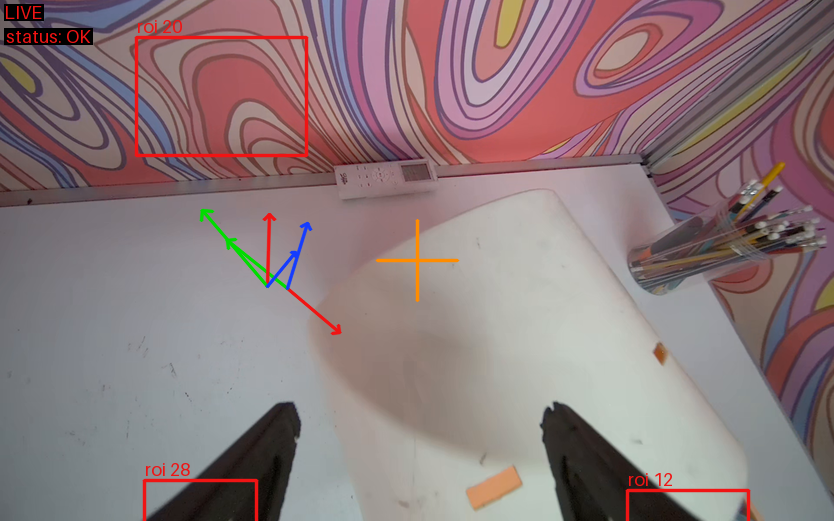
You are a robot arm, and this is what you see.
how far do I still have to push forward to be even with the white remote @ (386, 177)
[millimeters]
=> approx. 376mm
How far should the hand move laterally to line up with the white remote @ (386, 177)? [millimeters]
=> left: 49mm
